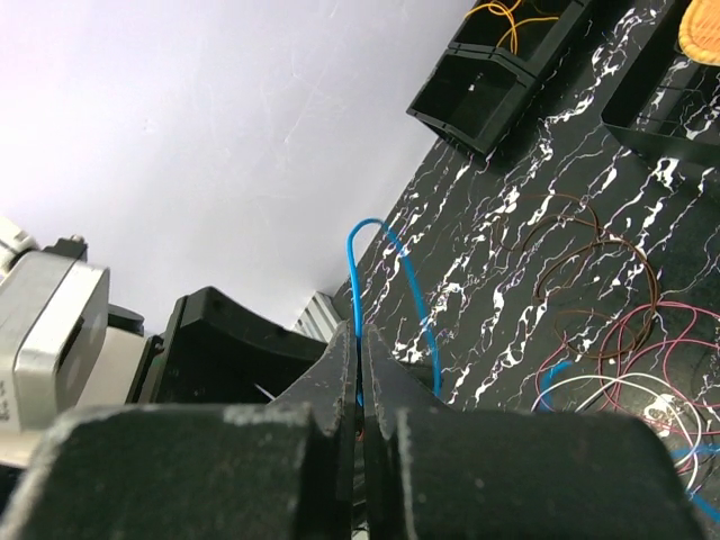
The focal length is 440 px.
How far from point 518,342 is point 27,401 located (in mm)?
479

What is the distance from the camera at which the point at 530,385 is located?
48.5cm

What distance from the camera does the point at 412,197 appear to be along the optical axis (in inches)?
30.52

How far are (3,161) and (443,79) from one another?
0.670 m

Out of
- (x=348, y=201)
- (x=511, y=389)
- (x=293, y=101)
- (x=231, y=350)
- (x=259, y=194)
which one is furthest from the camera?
(x=348, y=201)

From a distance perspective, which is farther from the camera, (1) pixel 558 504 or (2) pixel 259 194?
(2) pixel 259 194

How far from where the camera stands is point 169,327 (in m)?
0.184

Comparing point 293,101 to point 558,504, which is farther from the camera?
point 293,101

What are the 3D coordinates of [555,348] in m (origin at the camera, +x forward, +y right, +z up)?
(0.478, 0.208, -0.080)

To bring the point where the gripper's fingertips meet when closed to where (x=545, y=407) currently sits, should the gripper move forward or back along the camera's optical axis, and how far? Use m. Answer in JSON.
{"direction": "forward", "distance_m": 0.313}

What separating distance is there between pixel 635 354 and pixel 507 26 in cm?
57.4

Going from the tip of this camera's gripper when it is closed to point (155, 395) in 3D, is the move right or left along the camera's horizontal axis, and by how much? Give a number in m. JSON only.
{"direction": "left", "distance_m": 0.075}

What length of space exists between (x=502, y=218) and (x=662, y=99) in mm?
219

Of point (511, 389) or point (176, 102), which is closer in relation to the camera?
point (511, 389)

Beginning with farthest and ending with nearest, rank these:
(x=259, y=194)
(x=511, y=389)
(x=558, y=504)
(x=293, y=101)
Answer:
(x=259, y=194)
(x=293, y=101)
(x=511, y=389)
(x=558, y=504)

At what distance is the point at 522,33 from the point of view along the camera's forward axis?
69.7 cm

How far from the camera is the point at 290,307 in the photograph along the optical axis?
911 mm

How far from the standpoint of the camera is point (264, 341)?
0.194m

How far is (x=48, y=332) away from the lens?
12.2 cm

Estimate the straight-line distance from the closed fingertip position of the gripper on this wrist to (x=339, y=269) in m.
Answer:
0.764

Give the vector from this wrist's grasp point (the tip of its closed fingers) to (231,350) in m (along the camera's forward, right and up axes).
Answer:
(0.040, -0.056, -0.013)

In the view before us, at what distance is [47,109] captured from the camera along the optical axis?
0.605 meters

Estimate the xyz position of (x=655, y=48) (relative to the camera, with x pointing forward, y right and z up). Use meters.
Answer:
(0.446, 0.298, 0.232)

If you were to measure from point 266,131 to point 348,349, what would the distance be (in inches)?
26.87

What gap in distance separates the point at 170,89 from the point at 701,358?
72.8 cm

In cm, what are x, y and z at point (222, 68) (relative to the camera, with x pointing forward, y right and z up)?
(66.2, -21.5, 31.3)

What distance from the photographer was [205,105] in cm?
67.7
